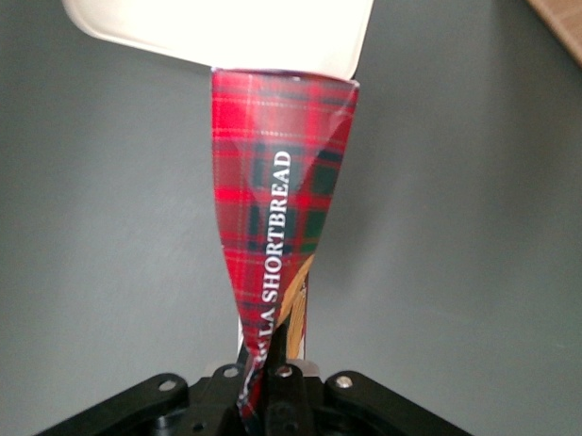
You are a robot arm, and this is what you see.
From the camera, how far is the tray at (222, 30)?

Approx. 34.2 centimetres.

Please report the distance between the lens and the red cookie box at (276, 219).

Approx. 10.2 centimetres.

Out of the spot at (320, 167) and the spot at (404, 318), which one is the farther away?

The spot at (404, 318).

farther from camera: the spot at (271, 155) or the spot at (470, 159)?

The spot at (470, 159).

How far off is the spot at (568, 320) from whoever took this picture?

Approx. 42.8 centimetres.

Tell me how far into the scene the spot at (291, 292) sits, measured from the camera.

Approx. 10.9 centimetres.

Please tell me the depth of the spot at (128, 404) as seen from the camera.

Approx. 9.8 centimetres.

